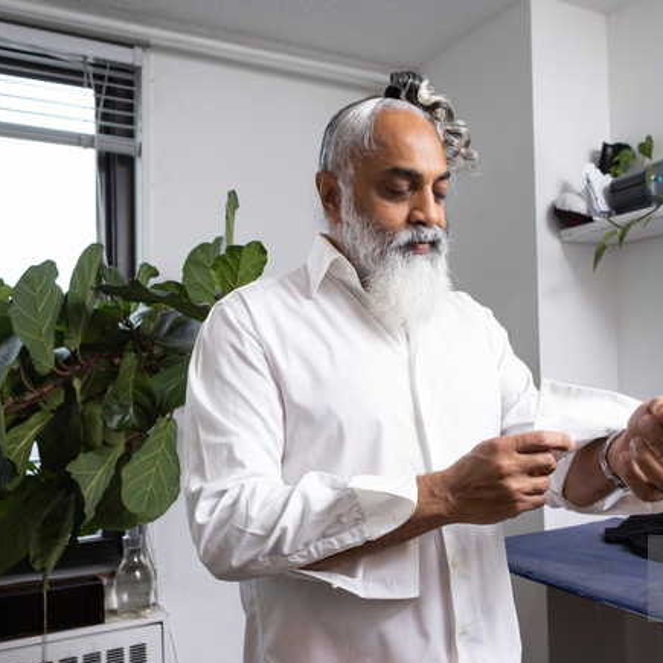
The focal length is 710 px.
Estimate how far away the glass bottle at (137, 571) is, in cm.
234.0
